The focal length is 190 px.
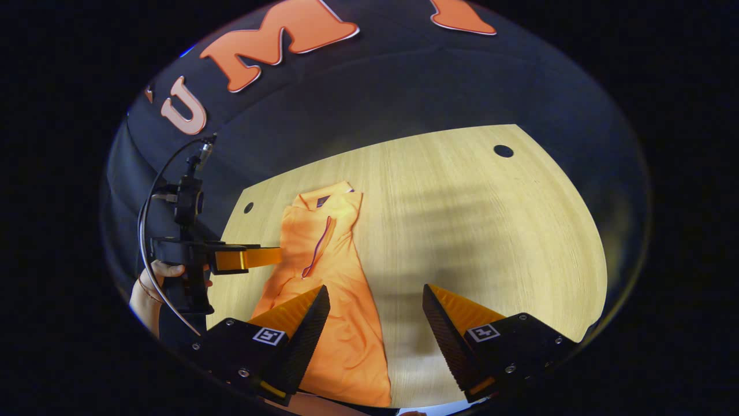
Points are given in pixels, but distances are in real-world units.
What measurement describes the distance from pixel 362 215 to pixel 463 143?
34.4cm

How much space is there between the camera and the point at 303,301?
4.61 inches

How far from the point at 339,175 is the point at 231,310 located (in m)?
0.543

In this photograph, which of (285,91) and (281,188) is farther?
(281,188)

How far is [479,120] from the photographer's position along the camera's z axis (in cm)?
41.6

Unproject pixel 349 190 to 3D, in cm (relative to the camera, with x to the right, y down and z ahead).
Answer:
(-5.0, -5.9, 43.7)

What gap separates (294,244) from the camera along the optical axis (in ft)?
1.235

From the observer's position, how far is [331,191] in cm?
46.1

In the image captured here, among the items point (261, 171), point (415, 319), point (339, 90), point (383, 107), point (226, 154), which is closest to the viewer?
point (415, 319)

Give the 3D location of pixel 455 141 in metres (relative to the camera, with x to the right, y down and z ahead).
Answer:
(0.233, -0.221, 0.435)

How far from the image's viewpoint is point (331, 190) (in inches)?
18.21

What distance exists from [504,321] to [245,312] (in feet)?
1.657

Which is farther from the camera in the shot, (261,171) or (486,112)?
(261,171)

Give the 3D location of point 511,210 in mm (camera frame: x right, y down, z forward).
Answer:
(257, -5, 267)

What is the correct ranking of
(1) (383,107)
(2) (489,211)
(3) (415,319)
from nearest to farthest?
(3) (415,319) < (2) (489,211) < (1) (383,107)

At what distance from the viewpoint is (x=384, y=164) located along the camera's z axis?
469mm

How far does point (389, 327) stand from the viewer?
0.229m

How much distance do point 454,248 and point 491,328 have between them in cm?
22.5

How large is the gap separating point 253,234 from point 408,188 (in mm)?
473

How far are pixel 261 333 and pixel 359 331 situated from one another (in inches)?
8.88

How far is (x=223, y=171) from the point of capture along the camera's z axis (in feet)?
1.929

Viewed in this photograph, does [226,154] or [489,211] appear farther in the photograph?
[226,154]

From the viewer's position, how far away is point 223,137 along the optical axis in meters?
0.420
